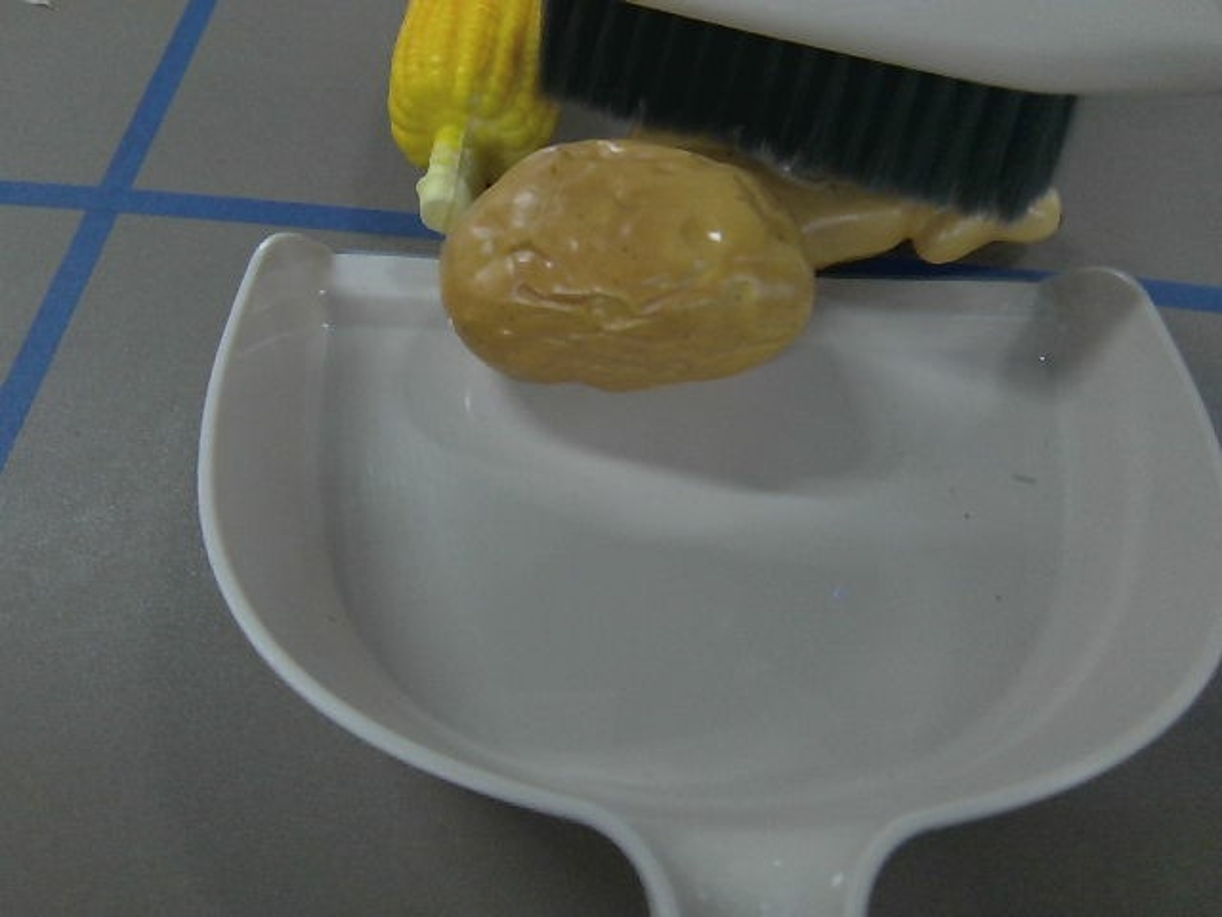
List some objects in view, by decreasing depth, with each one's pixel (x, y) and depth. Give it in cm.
yellow toy corn: [466, 104]; 24.2 cm
brown toy potato: [602, 264]; 19.7 cm

